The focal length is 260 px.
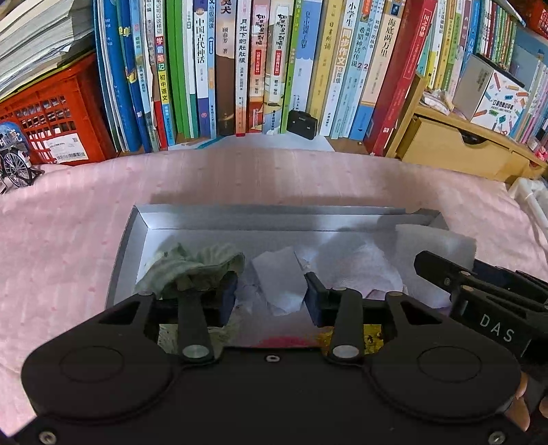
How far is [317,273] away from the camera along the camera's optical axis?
0.209 metres

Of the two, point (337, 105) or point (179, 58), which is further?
point (337, 105)

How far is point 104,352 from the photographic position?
0.050 metres

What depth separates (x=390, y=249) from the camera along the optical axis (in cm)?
22.9

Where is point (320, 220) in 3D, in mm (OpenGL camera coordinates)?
(42, -5, -225)

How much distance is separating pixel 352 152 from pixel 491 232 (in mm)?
240

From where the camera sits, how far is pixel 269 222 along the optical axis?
221 millimetres

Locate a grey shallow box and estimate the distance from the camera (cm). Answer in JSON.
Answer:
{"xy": [274, 214], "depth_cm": 21.7}

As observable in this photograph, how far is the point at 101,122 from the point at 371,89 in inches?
13.25

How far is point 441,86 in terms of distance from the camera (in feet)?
0.952

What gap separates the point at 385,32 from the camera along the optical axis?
0.709ft

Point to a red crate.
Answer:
(55, 116)

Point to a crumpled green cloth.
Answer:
[192,267]

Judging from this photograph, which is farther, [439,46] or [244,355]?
[439,46]

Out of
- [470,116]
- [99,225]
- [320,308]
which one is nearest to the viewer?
[320,308]

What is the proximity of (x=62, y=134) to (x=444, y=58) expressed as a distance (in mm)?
521

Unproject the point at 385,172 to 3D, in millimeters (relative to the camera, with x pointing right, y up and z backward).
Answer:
(145, 56, -304)

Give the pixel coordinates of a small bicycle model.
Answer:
(15, 168)

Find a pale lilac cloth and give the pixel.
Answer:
(279, 281)

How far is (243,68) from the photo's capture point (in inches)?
9.90

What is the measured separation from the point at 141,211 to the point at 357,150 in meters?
0.282

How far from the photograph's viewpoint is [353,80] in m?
0.276
